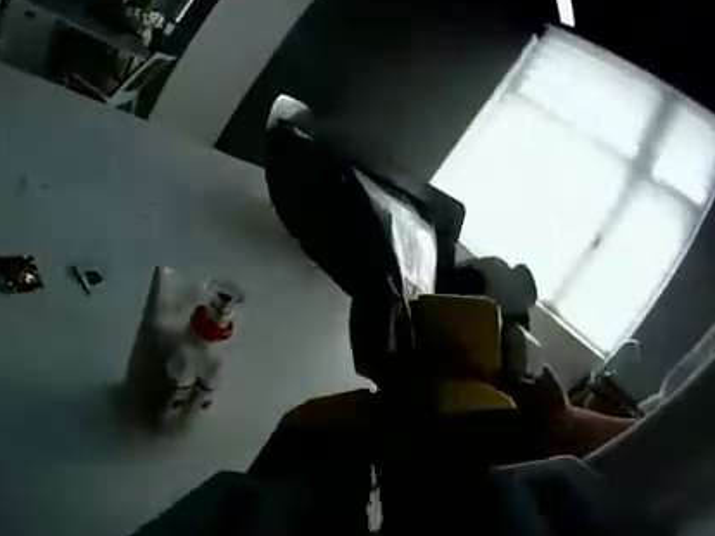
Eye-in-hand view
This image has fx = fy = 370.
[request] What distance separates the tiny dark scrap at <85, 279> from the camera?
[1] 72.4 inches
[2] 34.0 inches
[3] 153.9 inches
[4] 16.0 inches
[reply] [4]
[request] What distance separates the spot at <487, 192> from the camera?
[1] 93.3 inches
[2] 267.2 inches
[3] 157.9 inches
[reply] [1]
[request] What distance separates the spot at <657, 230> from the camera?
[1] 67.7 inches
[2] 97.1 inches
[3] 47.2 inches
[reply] [1]
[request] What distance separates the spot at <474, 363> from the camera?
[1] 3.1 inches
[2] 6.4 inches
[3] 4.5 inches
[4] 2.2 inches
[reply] [3]
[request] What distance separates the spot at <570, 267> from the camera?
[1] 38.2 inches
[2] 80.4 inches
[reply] [2]
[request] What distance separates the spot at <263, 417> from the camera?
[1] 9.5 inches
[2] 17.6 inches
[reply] [2]
